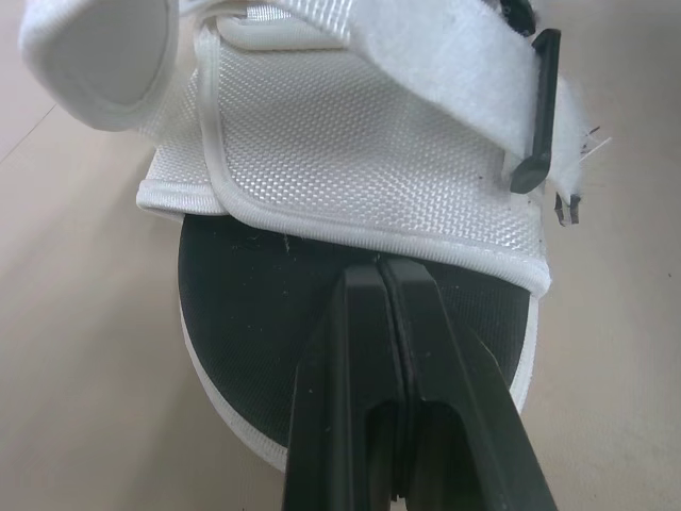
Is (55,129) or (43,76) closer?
(43,76)

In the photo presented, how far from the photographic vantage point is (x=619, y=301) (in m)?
0.107

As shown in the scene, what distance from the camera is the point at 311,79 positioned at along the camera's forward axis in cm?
10.9

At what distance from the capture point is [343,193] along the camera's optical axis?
10.1cm

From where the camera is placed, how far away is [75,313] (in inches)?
5.19

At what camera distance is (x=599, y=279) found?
112 mm

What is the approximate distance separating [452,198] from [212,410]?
0.078 metres

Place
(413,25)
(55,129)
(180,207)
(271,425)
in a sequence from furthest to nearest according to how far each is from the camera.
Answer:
(55,129), (180,207), (271,425), (413,25)

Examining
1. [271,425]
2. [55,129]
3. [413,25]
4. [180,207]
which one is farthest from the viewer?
[55,129]

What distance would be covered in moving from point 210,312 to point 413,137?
6.6 cm

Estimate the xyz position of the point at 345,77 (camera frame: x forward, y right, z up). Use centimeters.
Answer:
(10.8, 0.1, 4.6)

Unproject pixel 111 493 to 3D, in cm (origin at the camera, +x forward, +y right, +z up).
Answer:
(9.7, -5.3, -5.6)

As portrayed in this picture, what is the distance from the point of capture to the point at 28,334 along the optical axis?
130 mm

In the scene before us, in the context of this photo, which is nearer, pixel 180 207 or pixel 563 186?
pixel 563 186

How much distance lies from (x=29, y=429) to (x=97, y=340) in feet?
0.089

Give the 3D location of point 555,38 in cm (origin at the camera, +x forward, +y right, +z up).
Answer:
(8.7, 4.5, 4.5)

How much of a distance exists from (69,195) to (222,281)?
104 millimetres

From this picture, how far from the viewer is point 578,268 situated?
0.374 ft

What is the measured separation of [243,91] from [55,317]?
92 millimetres

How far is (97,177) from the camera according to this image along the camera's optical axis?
174 millimetres

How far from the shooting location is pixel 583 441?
0.090m

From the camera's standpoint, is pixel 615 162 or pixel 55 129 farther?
pixel 55 129

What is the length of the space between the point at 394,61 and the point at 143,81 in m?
0.074
